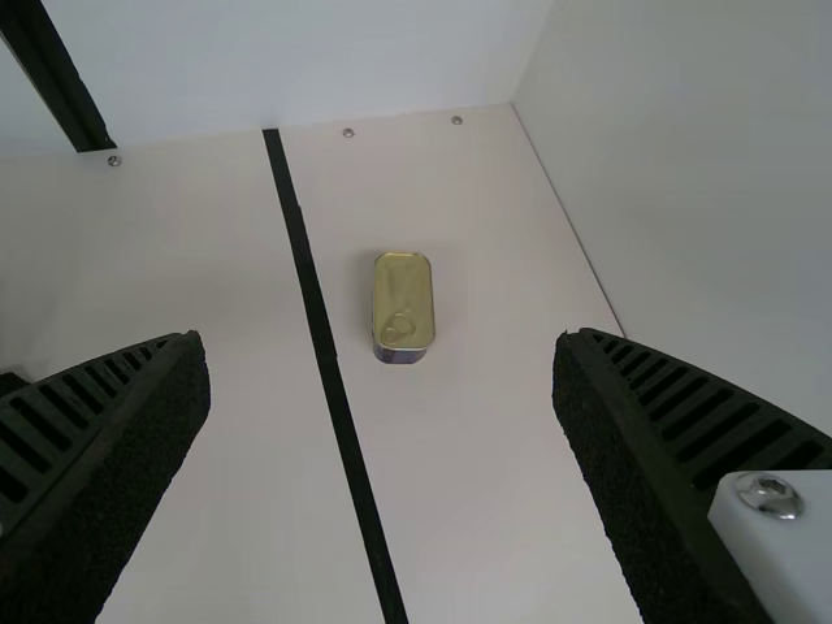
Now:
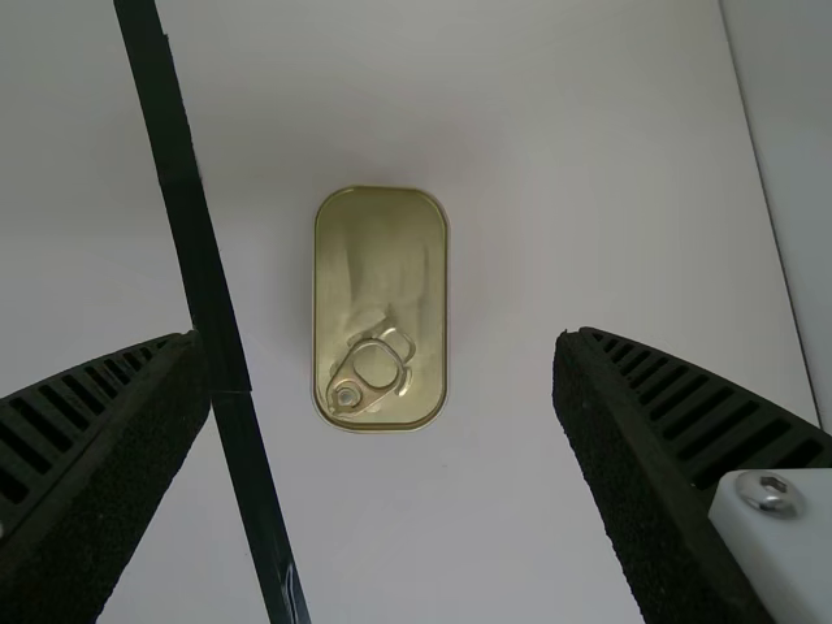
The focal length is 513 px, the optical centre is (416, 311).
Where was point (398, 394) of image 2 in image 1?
[412, 336]
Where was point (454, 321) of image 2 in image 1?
[437, 326]
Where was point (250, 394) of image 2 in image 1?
[336, 359]
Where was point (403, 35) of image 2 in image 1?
[405, 205]
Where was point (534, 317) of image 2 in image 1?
[479, 325]
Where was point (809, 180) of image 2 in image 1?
[605, 257]
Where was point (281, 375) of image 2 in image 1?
[352, 349]
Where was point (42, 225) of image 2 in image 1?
[241, 281]
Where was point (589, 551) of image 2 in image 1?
[523, 447]
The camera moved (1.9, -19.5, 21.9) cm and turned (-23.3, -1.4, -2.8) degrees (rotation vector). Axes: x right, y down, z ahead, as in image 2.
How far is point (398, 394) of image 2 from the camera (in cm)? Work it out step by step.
Same point in image 1: (412, 336)
Lens distortion: small
With the camera's turn undone = (412, 336) rotated by (23.3, 1.4, 2.8) degrees = (429, 119)
Disparity in y = 119 - 394 = -275 px
Pixels from centre = 119 - 311 = -192 px
Depth = (focal length * move down - pixels from centre * move ahead) / disparity = (513 * (-19.5) - (-192) * 21.9) / (-275) = (-10003.5 - (-4204.8)) / (-275) = -5798.7 / (-275) = 21.1 cm
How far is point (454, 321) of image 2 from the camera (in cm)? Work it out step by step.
Same point in image 1: (437, 326)
Lens distortion: small
With the camera's turn undone = (437, 326) rotated by (23.3, 1.4, 2.8) degrees = (456, 109)
Disparity in y = 109 - 321 = -212 px
Pixels from centre = 109 - 311 = -202 px
Depth = (focal length * move down - pixels from centre * move ahead) / disparity = (513 * (-19.5) - (-202) * 21.9) / (-212) = (-10003.5 - (-4423.8)) / (-212) = -5579.7 / (-212) = 26.3 cm
